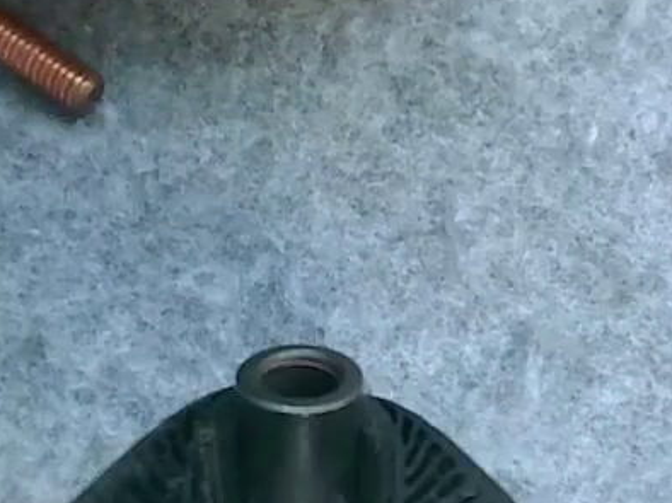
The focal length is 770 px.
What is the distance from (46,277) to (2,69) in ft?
0.139

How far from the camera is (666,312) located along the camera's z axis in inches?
6.08

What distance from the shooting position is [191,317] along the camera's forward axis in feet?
0.508

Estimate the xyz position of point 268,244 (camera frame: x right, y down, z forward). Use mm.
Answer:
(-13, -1, 155)

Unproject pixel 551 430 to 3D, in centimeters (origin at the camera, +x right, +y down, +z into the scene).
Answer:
(4.4, 3.6, 15.4)

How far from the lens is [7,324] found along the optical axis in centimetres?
15.5

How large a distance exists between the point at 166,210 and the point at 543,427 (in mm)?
87

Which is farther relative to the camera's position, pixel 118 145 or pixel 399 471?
pixel 118 145

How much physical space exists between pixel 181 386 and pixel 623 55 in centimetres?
11.2

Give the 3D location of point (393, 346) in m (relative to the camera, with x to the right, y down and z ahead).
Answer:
(0.012, 0.019, 0.155)

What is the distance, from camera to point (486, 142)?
156mm

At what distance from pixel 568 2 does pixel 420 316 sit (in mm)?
71

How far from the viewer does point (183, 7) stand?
0.158 metres

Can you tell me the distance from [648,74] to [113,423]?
0.129m

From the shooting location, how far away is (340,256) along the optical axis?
0.509 feet

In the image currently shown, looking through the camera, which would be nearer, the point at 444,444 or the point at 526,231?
the point at 444,444

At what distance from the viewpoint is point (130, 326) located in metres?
0.155

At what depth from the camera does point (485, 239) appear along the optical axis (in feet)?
0.509

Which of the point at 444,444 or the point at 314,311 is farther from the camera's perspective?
the point at 314,311

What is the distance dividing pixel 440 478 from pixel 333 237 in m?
0.064

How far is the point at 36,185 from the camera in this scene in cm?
15.6
